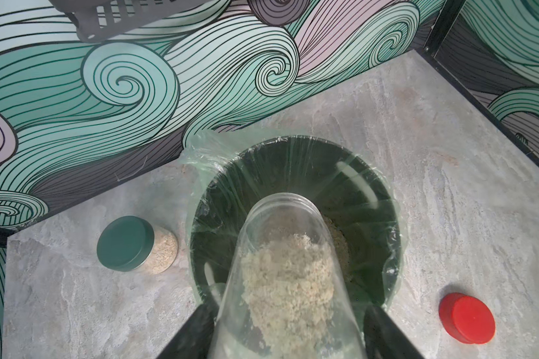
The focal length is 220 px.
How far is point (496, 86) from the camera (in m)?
0.55
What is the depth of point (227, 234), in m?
0.27
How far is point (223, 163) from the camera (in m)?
0.23
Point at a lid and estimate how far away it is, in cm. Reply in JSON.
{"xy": [126, 239], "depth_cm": 36.0}
